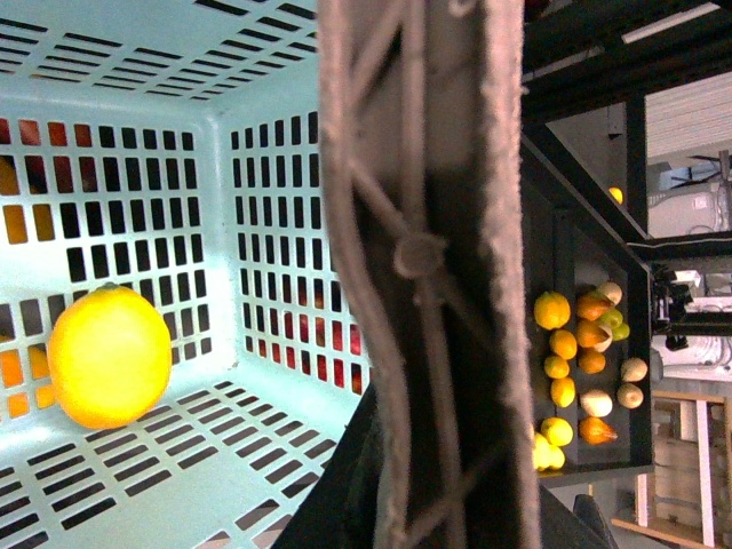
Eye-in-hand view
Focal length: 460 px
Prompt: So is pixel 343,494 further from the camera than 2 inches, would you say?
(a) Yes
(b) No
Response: (a)

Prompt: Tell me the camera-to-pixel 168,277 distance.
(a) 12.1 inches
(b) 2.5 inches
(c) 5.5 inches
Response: (c)

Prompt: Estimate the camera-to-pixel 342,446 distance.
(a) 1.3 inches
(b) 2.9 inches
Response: (b)

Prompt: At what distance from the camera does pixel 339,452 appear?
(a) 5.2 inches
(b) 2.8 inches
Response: (b)

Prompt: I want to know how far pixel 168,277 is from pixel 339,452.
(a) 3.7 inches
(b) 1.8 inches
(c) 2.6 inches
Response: (a)

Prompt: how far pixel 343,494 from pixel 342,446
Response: 0.4 inches

